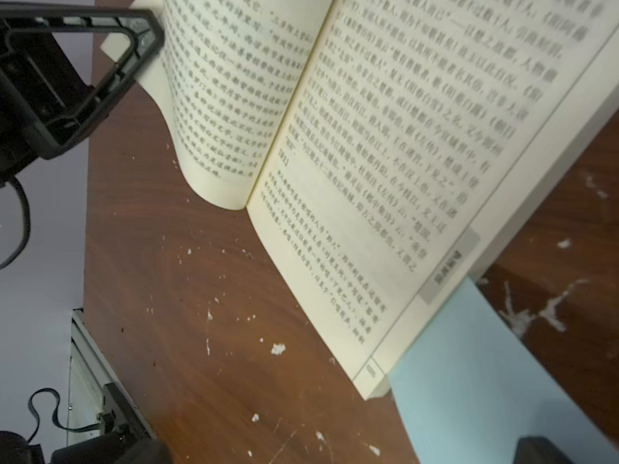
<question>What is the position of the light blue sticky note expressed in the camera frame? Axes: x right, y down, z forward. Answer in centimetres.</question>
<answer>(5.4, 5.2, 13.2)</answer>
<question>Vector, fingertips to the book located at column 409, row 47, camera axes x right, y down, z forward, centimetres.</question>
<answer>(3.4, -11.9, 5.4)</answer>
